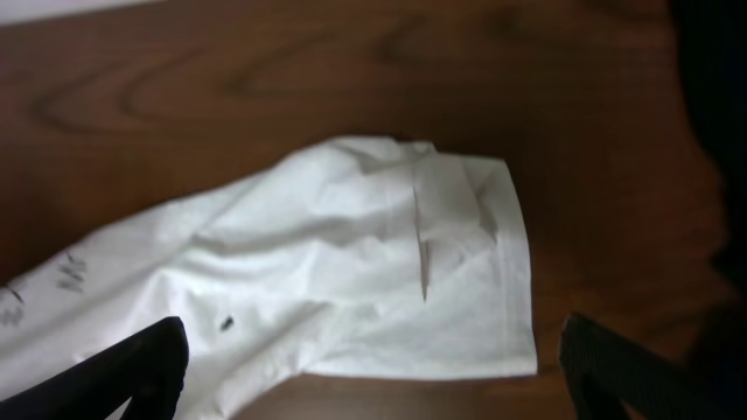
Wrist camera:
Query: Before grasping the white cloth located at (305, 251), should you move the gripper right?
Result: No.
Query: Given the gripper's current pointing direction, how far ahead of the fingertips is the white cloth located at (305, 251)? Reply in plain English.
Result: For the fingertips to be even with the white cloth located at (305, 251), the arm must advance 5.5 inches.
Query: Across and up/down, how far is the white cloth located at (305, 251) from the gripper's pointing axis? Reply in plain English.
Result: The sideways and vertical offset from the gripper's axis to the white cloth located at (305, 251) is 1.7 inches left and 2.2 inches down.
